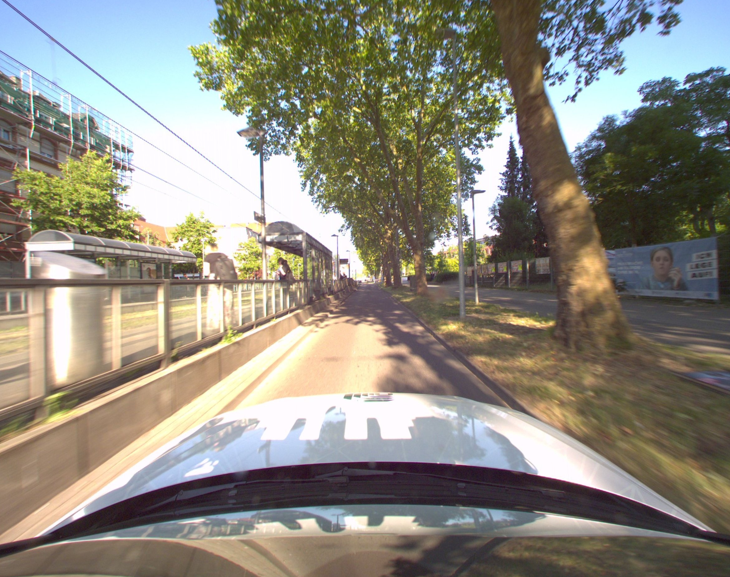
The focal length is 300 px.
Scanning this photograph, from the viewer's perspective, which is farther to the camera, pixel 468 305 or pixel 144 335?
pixel 468 305

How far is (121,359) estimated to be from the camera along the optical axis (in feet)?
8.99

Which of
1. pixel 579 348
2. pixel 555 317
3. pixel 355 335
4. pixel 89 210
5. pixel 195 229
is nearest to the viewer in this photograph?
pixel 579 348

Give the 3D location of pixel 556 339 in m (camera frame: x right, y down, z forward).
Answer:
(3.05, 0.79, 4.84)

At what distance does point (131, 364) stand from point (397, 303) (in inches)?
576

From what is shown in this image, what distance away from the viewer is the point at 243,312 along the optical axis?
17.9 ft

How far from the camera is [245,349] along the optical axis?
17.0ft

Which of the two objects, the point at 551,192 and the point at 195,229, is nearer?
the point at 551,192

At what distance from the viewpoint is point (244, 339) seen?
5.09 meters

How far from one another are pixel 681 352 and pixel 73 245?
17.5m

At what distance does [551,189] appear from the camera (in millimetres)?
4696

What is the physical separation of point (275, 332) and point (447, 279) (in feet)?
116

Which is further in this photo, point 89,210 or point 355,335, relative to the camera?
point 89,210

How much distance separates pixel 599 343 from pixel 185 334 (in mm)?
5399

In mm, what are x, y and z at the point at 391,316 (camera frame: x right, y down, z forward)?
(1020, 1050, 11724)

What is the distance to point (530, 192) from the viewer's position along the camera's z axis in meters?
5.01

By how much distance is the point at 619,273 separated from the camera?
38.3ft

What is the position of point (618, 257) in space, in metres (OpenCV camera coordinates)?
(9.84, -1.19, 11.68)

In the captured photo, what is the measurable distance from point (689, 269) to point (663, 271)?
84 centimetres

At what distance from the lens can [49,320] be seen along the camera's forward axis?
2.12 meters

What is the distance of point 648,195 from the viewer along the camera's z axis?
13144 millimetres

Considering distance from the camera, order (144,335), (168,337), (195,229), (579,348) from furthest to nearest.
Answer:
(195,229) > (579,348) > (168,337) > (144,335)

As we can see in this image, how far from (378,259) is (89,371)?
6181 cm
